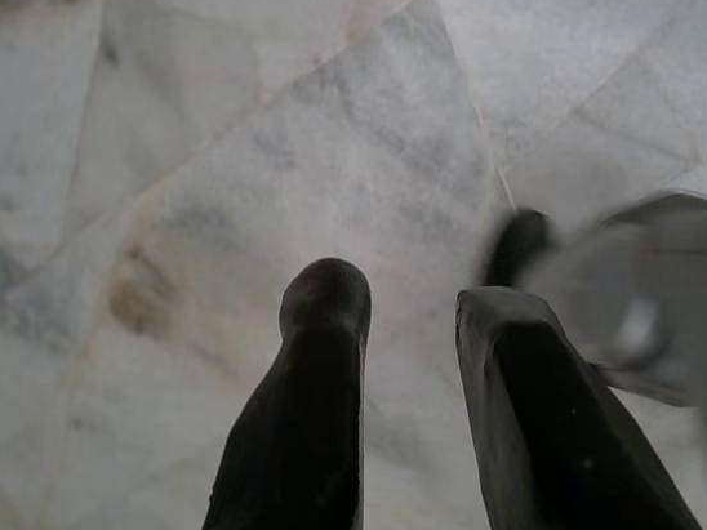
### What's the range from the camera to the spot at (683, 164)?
Around 0.543 metres.

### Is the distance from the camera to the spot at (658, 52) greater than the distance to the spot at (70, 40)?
Nope.

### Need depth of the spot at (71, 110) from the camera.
Around 0.626 metres.

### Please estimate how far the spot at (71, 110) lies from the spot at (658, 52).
Around 0.651 metres.

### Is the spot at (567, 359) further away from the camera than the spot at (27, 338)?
Nope.

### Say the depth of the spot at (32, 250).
Around 0.664 metres.

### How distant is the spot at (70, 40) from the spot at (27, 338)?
Around 0.375 metres.

